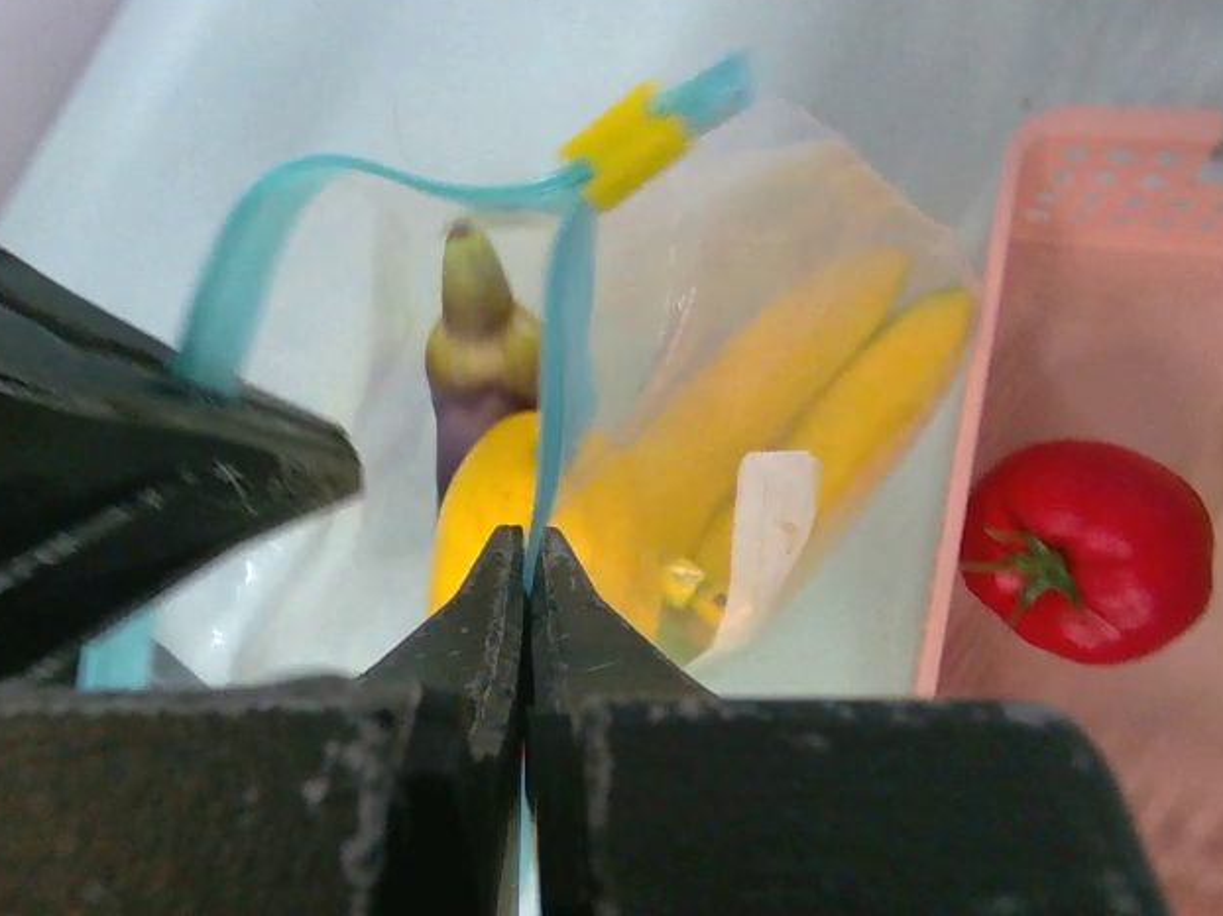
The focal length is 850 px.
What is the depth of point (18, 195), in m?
0.568
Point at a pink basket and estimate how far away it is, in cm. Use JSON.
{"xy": [1170, 297], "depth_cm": 35.2}
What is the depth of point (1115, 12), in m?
0.378
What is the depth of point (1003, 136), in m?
0.385
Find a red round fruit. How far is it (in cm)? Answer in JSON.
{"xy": [1090, 527], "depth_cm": 29.0}
